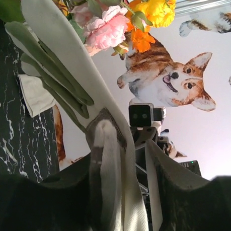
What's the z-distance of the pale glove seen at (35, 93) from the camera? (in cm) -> 65
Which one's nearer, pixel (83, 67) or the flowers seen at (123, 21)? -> pixel (83, 67)
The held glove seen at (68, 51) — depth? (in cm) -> 11
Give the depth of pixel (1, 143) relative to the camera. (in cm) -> 51
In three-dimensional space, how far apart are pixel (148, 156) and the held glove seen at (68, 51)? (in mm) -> 72
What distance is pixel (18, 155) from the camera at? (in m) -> 0.55
